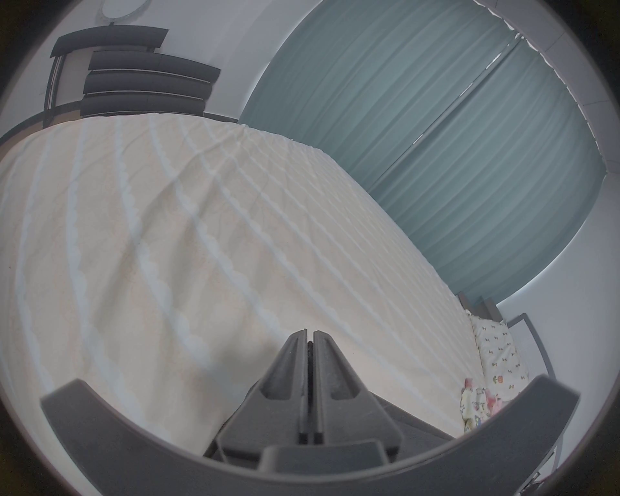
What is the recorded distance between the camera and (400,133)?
1048 mm

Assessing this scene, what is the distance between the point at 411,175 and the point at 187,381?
59.97 inches

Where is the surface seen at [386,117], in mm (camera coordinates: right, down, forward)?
(609, -1034, 1044)

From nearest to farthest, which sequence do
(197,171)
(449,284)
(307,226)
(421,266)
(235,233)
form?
(235,233) → (197,171) → (307,226) → (421,266) → (449,284)

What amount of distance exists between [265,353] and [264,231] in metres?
0.170

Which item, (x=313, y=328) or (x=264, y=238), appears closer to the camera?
(x=313, y=328)

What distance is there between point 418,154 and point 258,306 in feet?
4.811

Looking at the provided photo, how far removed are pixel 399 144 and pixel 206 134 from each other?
1329 mm

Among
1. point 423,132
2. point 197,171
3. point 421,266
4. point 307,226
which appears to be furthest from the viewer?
point 423,132

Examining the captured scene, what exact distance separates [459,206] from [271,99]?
80.09 inches

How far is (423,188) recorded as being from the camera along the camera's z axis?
1.115 metres

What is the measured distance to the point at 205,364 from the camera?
109 millimetres

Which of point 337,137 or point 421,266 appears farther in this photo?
point 337,137

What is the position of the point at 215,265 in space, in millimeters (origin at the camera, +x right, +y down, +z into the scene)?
(-104, 20, 171)

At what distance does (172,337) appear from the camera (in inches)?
4.12

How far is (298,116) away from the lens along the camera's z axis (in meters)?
1.363

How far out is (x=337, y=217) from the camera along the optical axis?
18.07 inches

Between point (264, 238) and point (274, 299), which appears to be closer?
point (274, 299)

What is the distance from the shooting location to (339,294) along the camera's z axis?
26.7 centimetres

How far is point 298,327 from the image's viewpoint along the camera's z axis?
18.7 centimetres

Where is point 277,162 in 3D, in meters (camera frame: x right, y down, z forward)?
(-0.095, -0.253, 0.462)

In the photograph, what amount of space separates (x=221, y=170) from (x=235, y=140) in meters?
0.196

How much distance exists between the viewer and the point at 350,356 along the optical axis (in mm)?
200
